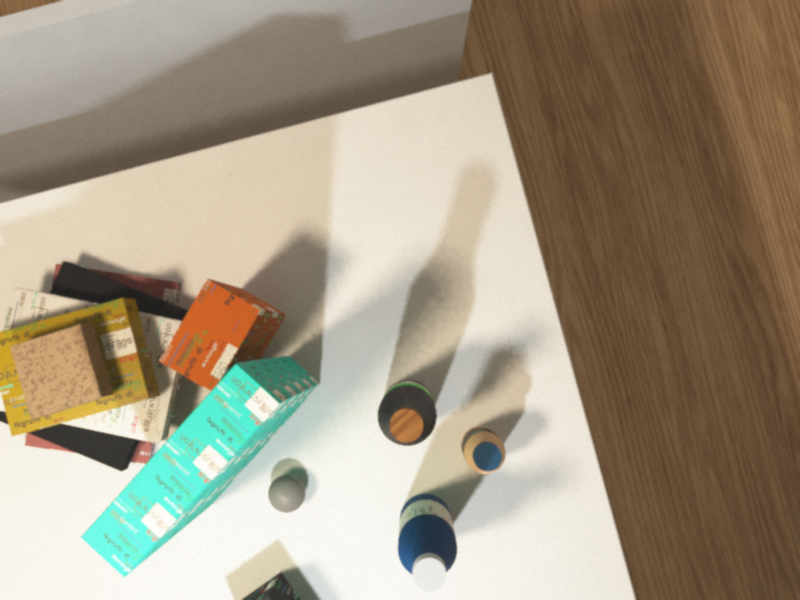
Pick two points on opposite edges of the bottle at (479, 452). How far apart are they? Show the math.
True size ≈ 4.3 cm
Endpoints: (468, 464), (496, 436)
Apparent size = sqrt((496 - 468)^2 + (464 - 436)^2) = 40 px
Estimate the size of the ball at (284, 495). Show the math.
True size ≈ 4.2 cm
Endpoints: (273, 507), (300, 480)
Apparent size = sqrt((300 - 273)^2 + (507 - 480)^2) = 38 px
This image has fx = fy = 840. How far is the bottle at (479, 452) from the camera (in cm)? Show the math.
Depth = focal length * true size / apparent size = 840 * 4.3 / 40 = 90.3 cm
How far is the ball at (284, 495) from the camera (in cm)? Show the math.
Depth = focal length * true size / apparent size = 840 * 4.2 / 38 = 92.8 cm
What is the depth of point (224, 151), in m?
1.002
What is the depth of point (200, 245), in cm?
99.8
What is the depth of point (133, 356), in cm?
89.2
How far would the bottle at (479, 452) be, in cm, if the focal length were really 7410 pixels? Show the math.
Depth = focal length * true size / apparent size = 7410 * 4.3 / 40 = 796.6 cm
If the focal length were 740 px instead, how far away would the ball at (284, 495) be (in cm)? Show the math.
Depth = focal length * true size / apparent size = 740 * 4.2 / 38 = 81.8 cm
